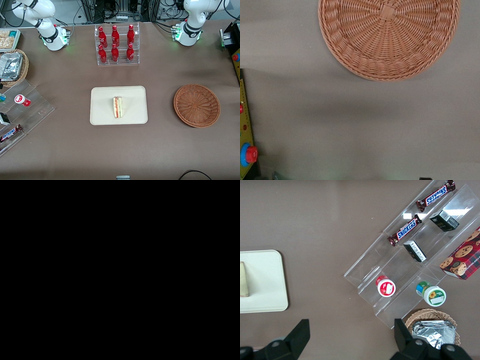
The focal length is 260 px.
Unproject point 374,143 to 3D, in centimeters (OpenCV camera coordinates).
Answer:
(3.9, 14.6, 69.6)

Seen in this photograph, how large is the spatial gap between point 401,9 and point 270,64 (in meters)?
0.338

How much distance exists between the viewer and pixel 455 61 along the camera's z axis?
624mm

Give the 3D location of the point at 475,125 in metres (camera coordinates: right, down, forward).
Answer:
(0.312, 0.097, 0.678)

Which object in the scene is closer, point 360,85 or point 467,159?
point 360,85

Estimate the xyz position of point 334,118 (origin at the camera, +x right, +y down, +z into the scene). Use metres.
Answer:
(-0.068, 0.076, 0.674)

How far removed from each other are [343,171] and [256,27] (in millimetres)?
444

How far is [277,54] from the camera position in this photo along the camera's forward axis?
2.036ft

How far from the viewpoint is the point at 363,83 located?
2.108ft

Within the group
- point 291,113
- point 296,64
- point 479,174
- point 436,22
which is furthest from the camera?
point 479,174

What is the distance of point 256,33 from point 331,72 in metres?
0.196

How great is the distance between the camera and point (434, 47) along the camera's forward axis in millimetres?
573

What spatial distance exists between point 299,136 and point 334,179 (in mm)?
169

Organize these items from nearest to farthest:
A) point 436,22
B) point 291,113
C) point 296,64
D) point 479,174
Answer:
point 436,22 → point 296,64 → point 291,113 → point 479,174

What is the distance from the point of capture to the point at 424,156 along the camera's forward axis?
2.326 feet

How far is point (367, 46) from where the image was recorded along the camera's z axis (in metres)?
0.598

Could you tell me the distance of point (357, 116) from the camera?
671 millimetres

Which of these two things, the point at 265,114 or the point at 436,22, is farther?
the point at 265,114

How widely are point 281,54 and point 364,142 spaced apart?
31.5 centimetres

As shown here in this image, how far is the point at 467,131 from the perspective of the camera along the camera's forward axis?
0.683m

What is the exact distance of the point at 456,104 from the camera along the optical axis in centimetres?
65.9

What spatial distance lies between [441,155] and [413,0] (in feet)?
1.379

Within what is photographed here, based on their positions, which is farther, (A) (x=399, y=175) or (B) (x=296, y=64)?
(A) (x=399, y=175)
